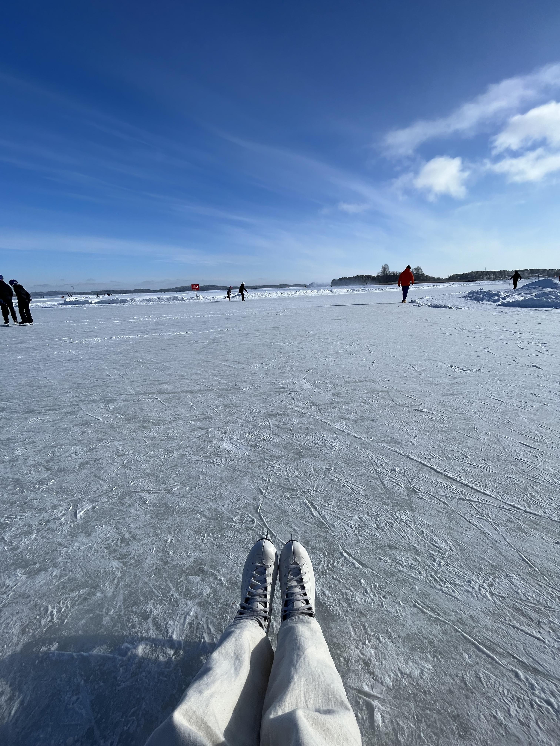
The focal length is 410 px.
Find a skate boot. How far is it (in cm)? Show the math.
Position in the image: (258, 584)
Edge pixels: (254, 621), (266, 534)
Size in the image = √((266 − 254)² + (621 − 534)²) = 88 px
Real size ≈ 22.0 cm
Distance = focal length × real size / size in the image = 410 × 22.0 / 88 = 102.5 cm
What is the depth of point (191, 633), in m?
0.935
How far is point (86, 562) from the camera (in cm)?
114.3
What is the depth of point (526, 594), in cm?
99.7
